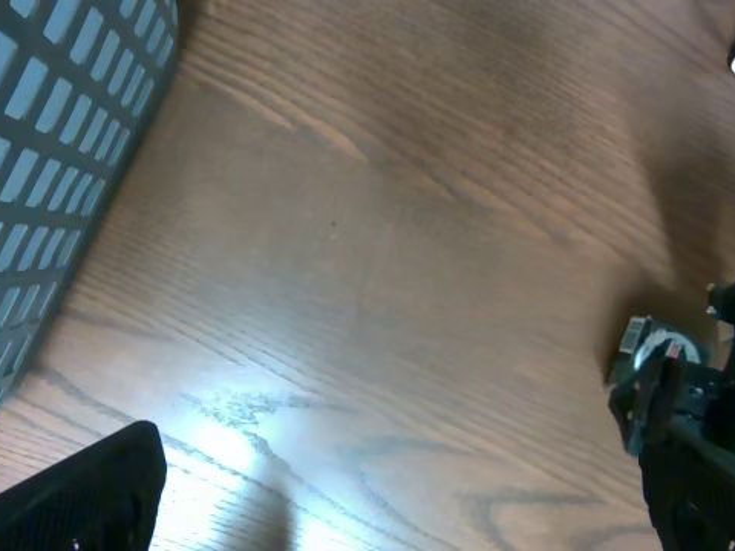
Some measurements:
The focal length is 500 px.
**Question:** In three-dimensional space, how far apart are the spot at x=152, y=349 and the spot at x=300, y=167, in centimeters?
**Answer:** 17.7

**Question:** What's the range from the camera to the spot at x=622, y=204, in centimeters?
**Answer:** 40.1

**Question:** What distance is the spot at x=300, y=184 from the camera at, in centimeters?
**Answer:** 38.8

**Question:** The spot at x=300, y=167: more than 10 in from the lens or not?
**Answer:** yes

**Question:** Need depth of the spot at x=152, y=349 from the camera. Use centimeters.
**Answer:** 38.1

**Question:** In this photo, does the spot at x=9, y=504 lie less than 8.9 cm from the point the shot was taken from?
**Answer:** yes

